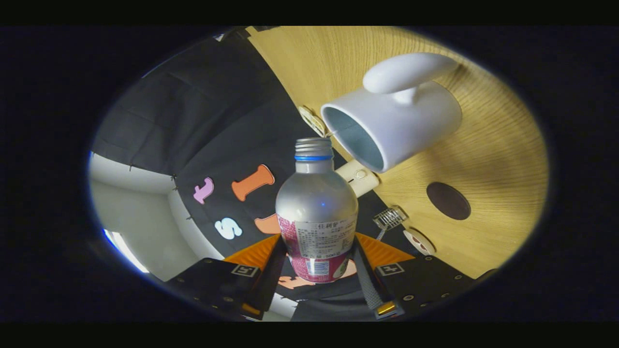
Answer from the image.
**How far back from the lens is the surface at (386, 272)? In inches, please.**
About 2.5 inches.

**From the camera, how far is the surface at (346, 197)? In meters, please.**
About 0.101 meters.

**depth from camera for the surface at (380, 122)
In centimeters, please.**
It's about 6.9 centimeters away.

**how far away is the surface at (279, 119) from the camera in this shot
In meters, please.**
It's roughly 0.715 meters from the lens.

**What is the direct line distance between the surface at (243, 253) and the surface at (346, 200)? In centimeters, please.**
Around 8.8 centimeters.

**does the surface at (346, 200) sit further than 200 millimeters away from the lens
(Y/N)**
N.

